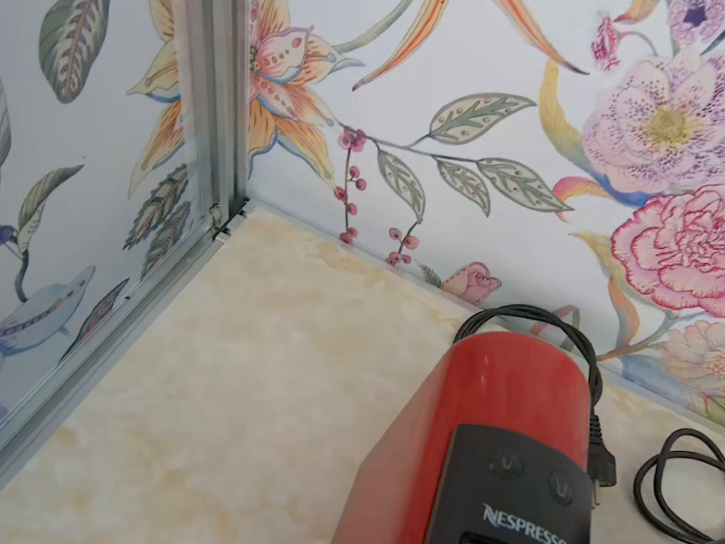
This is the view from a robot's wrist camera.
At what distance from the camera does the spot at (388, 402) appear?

0.405 m.

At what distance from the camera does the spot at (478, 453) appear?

0.173 m.

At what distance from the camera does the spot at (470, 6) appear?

0.351 m.

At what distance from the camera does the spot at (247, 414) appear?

0.377 m.

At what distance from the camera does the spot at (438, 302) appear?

0.486 m.

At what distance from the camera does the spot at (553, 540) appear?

0.154 m.

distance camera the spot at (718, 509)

0.395 m.

